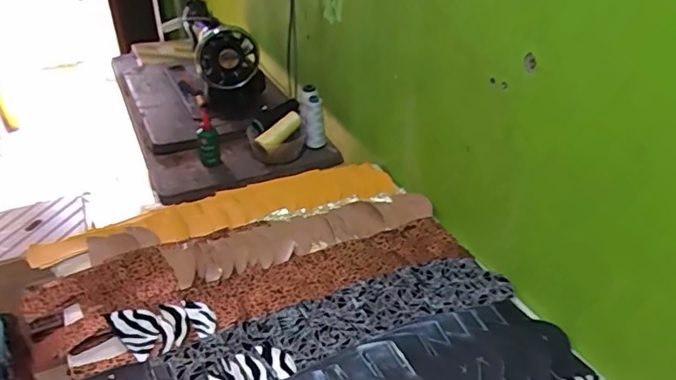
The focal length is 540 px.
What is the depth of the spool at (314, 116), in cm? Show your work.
Endpoints: (307, 84), (316, 149)
True size ~ 14.5 cm
Apparent size = sqrt((316 - 307)**2 + (149 - 84)**2) = 66 px
Distance from the camera = focal length * true size / apparent size = 540 * 14.5 / 66 = 118.6 cm
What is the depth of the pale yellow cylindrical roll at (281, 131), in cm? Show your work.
Endpoints: (260, 146), (300, 116)
True size ~ 10.5 cm
Apparent size = sqrt((300 - 260)**2 + (146 - 116)**2) = 50 px
Distance from the camera = focal length * true size / apparent size = 540 * 10.5 / 50 = 113.4 cm
